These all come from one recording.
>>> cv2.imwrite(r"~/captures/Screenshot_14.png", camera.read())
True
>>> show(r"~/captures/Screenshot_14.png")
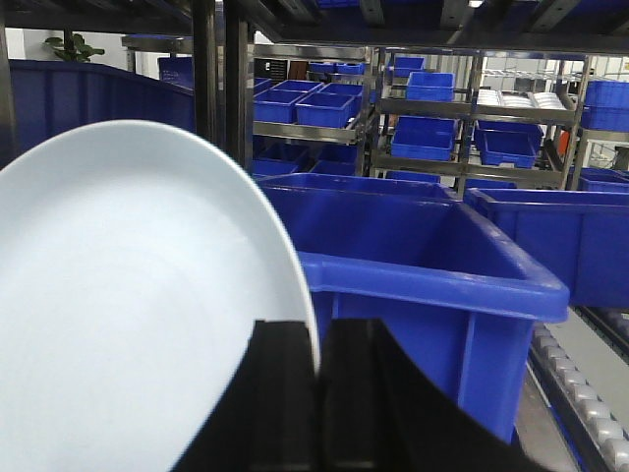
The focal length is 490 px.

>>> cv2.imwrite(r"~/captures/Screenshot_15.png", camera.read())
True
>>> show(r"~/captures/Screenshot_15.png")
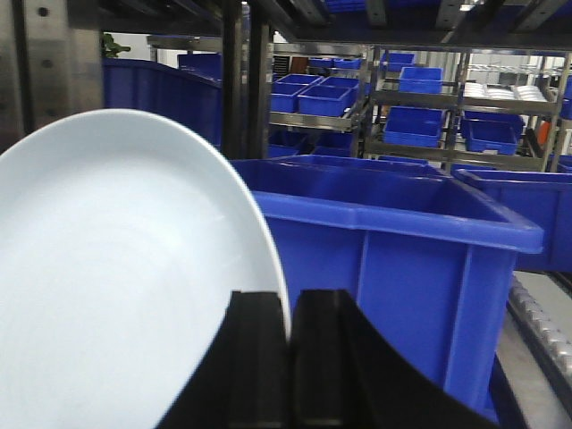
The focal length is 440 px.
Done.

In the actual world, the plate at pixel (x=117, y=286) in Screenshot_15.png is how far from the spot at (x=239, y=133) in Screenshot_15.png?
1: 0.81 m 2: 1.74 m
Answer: 1: 0.81 m
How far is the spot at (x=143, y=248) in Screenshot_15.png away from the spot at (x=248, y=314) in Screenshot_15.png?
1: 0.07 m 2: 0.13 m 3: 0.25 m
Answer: 1: 0.07 m
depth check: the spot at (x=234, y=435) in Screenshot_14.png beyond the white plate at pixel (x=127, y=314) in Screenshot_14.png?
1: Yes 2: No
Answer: 2: No
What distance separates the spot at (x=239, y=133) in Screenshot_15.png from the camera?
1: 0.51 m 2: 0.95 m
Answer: 2: 0.95 m
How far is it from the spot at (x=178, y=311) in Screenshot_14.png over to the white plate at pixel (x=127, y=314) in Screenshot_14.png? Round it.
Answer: 0.02 m
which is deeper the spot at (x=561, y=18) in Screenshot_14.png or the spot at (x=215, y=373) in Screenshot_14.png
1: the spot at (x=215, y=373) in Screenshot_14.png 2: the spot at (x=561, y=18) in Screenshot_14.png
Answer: 2: the spot at (x=561, y=18) in Screenshot_14.png
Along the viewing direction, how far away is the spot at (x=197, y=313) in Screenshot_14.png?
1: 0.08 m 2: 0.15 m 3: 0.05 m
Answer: 2: 0.15 m
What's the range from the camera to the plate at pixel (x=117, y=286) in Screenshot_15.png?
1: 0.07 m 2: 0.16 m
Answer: 2: 0.16 m
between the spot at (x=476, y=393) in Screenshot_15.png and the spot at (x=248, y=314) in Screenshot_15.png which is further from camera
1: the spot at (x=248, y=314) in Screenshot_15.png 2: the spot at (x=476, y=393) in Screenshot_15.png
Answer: 2: the spot at (x=476, y=393) in Screenshot_15.png
